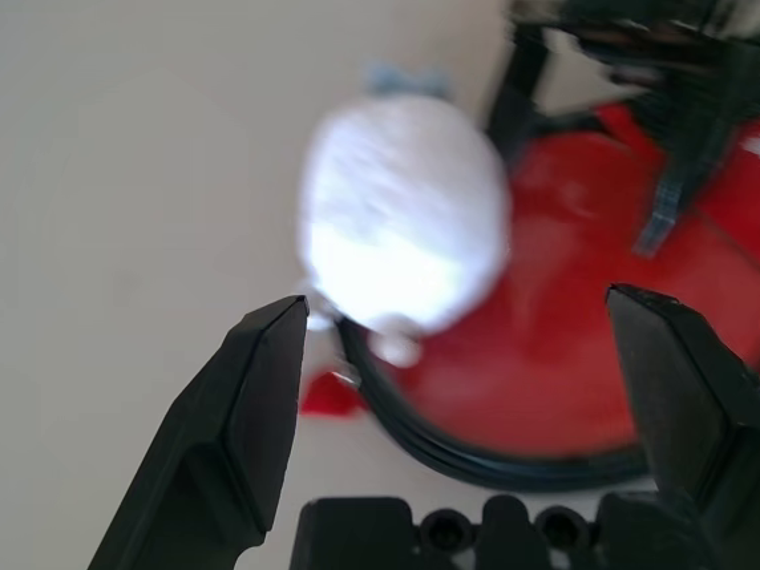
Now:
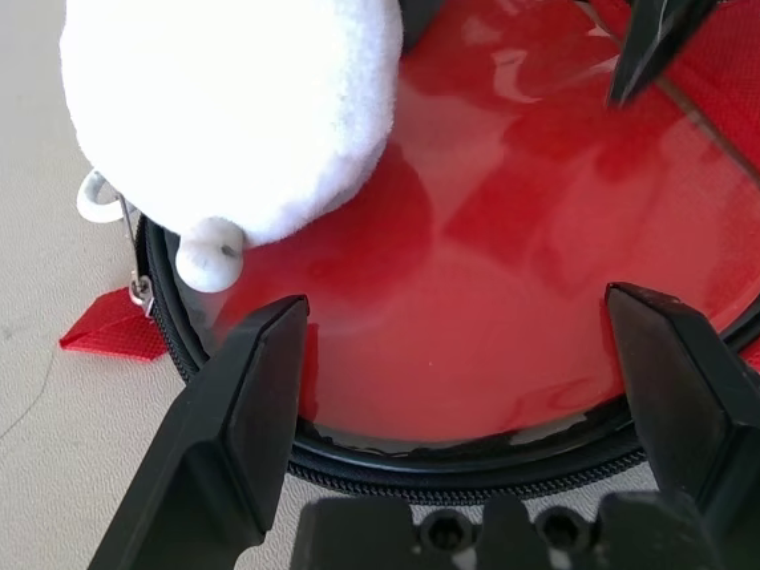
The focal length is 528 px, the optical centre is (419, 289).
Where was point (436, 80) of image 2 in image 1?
[516, 227]
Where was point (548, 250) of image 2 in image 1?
[606, 343]
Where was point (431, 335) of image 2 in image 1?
[535, 405]
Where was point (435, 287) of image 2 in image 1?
[534, 373]
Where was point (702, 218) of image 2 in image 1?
[708, 315]
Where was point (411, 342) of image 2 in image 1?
[523, 410]
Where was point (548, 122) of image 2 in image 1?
[596, 253]
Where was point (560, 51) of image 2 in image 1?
[599, 199]
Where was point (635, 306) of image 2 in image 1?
on the gripper
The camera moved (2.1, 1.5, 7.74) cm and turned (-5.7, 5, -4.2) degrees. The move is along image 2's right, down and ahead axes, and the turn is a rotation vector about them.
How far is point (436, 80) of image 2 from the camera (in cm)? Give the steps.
Match in image 1: (516, 227)
Lens distortion: small
Corrected for the turn = (516, 227) rotated by (5.7, -5, 4.2) degrees = (476, 180)
Shift in y = 180 - 80 = 100 px
Pixels from centre = 180 - 289 = -109 px
Depth = (focal length * move down - pixels from centre * move ahead) / shift = (528 * 1.5 - (-109) * 7.74) / 100 = (792 - (-843.66)) / 100 = 1635.66 / 100 = 16.4 cm
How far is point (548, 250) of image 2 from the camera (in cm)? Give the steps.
Match in image 1: (606, 343)
Lens distortion: small
Corrected for the turn = (606, 343) rotated by (5.7, -5, 4.2) degrees = (552, 301)
Shift in y = 301 - 250 = 51 px
Pixels from centre = 301 - 289 = 12 px
Depth = (focal length * move down - pixels from centre * move ahead) / shift = (528 * 1.5 - 12 * 7.74) / 51 = (792 - 92.88) / 51 = 699.12 / 51 = 13.7 cm
